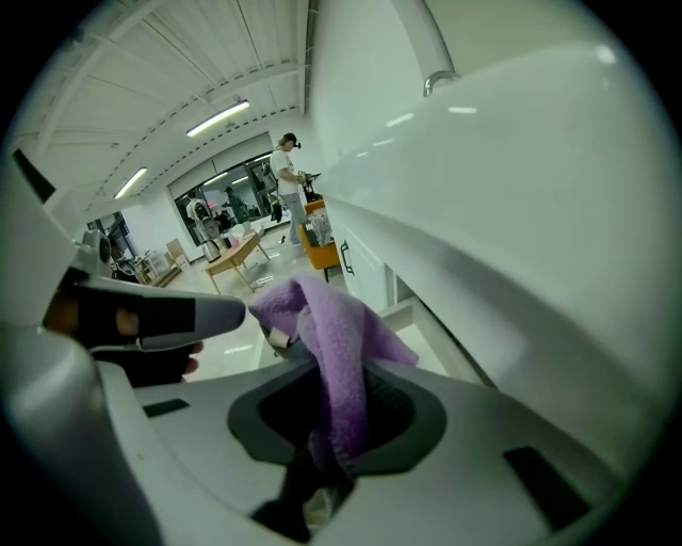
| the purple cloth at x=331, y=338 depth | 0.085 m |
| pixel x=258, y=289 depth | 1.572 m |
| pixel x=360, y=258 depth | 0.371 m |
| pixel x=426, y=314 depth | 0.220 m |
| pixel x=297, y=262 depth | 1.869 m |
